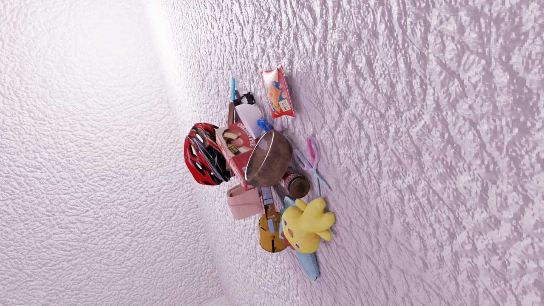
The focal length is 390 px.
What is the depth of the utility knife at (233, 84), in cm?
133.4
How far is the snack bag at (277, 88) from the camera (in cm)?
97.3
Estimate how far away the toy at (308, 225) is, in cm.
101.7
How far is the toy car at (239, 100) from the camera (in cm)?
122.8
